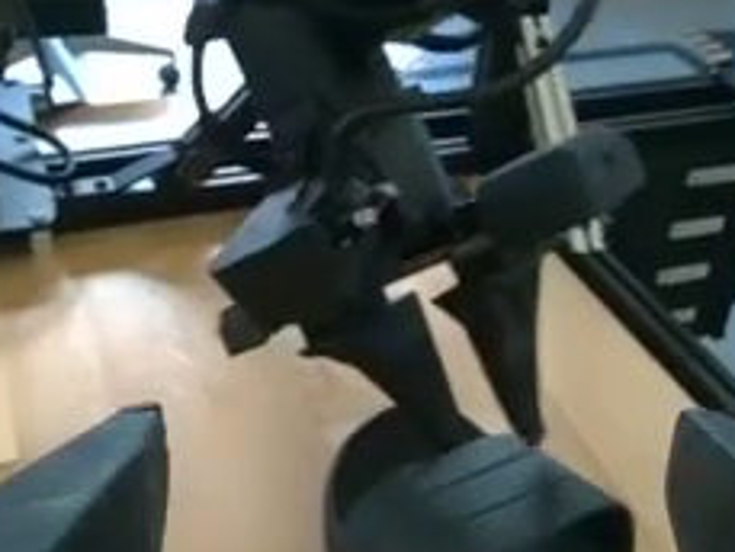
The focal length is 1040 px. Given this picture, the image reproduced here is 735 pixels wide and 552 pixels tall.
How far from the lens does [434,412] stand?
0.437m

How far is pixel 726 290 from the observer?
2.719ft

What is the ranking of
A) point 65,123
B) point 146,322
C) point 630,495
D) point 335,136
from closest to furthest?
point 335,136 < point 630,495 < point 146,322 < point 65,123

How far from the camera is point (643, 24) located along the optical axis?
302.3 centimetres

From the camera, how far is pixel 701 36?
297.2cm

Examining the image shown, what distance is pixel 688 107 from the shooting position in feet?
2.437

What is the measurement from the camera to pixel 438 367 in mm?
441

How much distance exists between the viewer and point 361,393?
52.8cm

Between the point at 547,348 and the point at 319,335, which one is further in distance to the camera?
the point at 547,348

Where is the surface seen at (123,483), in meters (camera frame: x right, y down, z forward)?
(-0.021, 0.018, 0.087)

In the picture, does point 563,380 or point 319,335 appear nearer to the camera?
point 319,335

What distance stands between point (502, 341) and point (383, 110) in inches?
3.90

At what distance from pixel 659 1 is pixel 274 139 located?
3.033 m

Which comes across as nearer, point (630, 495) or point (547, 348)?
point (630, 495)

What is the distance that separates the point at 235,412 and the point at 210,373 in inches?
1.28

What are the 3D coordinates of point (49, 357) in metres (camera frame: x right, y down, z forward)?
(-0.167, 0.043, 0.534)

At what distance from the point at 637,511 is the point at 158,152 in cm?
36.8

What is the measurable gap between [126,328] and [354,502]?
0.194 metres

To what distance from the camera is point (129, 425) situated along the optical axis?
0.321 feet

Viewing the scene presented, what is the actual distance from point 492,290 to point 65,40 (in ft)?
1.943

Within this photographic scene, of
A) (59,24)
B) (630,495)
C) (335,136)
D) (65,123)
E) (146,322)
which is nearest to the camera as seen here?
(335,136)

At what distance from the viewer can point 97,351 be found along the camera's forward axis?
542 millimetres

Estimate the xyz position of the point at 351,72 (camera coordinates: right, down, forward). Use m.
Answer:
(-0.007, -0.078, 0.399)
